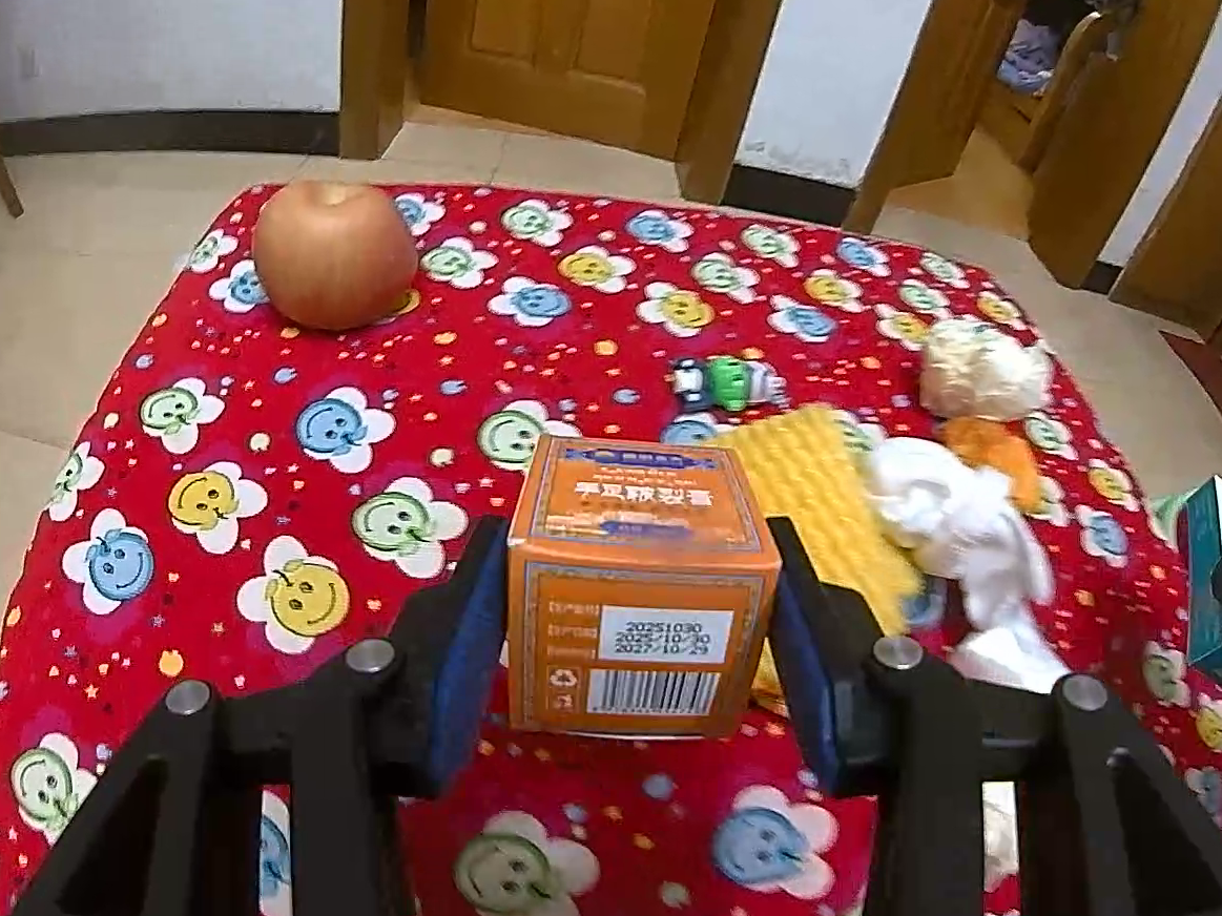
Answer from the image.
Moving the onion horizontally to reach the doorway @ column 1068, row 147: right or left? right
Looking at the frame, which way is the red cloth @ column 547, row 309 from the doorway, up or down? down
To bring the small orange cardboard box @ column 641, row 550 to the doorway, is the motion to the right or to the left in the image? right
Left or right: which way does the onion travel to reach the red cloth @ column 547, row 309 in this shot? right
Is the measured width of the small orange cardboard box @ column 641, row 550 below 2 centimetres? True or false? false
